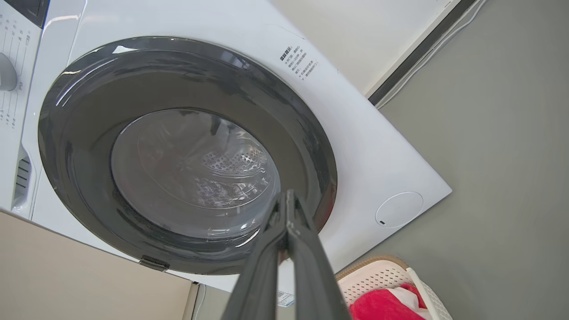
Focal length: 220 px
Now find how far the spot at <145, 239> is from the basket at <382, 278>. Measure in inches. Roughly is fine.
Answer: 19
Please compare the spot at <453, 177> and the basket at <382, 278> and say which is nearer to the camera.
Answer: basket at <382, 278>
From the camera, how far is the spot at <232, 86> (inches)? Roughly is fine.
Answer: 11
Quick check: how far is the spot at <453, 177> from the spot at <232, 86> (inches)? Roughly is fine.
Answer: 21
